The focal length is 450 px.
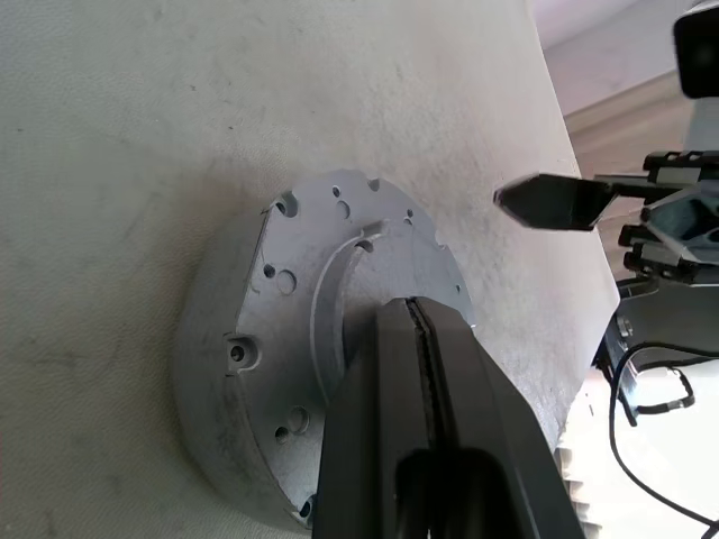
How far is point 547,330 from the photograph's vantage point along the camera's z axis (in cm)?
34.6

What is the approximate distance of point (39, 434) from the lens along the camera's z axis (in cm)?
8.6

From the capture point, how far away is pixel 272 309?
9.4 centimetres

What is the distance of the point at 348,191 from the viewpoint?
12.3cm

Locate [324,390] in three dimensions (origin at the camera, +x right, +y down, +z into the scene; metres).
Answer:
(-0.009, 0.026, 0.097)

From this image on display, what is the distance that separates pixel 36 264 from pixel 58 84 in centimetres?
4.4

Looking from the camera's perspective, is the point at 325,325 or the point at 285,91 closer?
the point at 325,325

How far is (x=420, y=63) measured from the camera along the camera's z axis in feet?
0.893

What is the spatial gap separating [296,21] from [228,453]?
0.559ft

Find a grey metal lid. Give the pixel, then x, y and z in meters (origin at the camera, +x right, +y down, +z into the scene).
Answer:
[337, 241], at (-0.007, -0.008, 0.114)

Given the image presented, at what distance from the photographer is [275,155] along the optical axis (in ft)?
0.513

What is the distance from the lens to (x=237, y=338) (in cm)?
8.8

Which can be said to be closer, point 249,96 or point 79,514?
point 79,514

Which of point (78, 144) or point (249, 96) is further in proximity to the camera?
point (249, 96)

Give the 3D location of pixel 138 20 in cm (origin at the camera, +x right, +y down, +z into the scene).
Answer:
(-6.4, -7.2, 12.3)

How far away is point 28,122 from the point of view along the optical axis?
96mm

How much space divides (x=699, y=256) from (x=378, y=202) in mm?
139

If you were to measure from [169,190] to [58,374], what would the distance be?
0.175 feet
